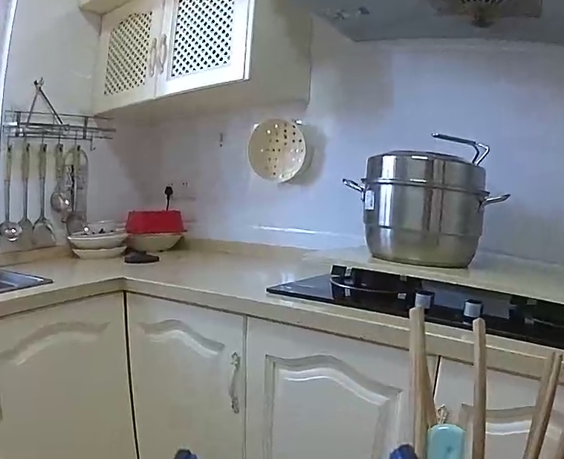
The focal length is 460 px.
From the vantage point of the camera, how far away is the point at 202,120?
168.9 centimetres

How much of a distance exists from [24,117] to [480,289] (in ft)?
4.779

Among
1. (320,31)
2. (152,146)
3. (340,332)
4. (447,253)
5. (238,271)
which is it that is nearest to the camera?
(340,332)

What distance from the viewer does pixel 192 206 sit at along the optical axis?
5.690 feet

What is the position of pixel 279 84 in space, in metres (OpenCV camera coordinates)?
(-0.008, -0.434, 1.315)

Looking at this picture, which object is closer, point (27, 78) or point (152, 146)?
point (27, 78)

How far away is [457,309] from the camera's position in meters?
0.817

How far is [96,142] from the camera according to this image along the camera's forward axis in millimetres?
1616

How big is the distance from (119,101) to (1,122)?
414 mm

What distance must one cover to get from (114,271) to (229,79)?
2.004 ft

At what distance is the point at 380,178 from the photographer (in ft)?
3.111

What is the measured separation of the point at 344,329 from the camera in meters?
0.785

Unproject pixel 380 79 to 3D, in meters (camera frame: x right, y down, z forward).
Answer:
(0.286, -0.462, 1.315)

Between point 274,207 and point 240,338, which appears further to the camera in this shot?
point 274,207

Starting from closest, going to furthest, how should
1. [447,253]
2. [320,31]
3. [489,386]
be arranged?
1. [489,386]
2. [447,253]
3. [320,31]

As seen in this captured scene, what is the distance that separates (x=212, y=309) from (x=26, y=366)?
44.7cm

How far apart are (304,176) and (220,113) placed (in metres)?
0.430

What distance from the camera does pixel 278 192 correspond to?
152.1cm

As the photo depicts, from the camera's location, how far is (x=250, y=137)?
4.950ft

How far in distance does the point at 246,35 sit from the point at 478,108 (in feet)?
2.144

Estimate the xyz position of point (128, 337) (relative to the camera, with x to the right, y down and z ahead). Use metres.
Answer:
(-0.400, 0.266, 1.119)

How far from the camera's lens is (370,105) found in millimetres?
1336

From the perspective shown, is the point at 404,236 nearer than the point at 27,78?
Yes
